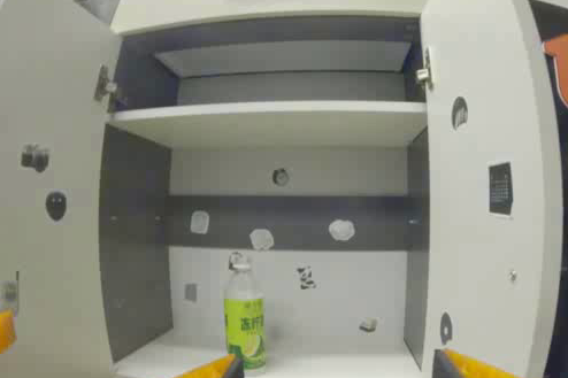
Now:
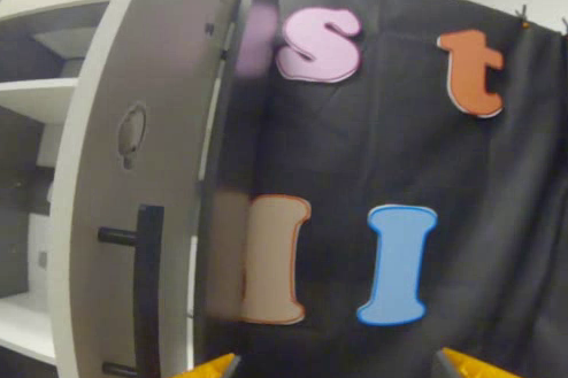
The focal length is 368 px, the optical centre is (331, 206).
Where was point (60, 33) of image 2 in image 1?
[193, 51]
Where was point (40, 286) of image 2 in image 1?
[190, 321]
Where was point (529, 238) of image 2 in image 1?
out of view
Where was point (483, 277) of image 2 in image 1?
out of view
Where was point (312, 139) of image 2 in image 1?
hidden
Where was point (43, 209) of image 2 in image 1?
[185, 241]
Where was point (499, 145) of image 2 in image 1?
out of view
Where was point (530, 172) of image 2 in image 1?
out of view
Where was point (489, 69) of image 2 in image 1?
out of view
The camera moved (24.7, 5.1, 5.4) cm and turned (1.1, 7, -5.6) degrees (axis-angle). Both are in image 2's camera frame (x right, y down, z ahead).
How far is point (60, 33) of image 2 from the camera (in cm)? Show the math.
Match in image 1: (193, 51)
Lens distortion: too large to triangulate
Estimated depth ~ 51.0 cm
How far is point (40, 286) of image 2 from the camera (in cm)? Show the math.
Match in image 1: (190, 321)
Lens distortion: too large to triangulate
Estimated depth ~ 65.0 cm
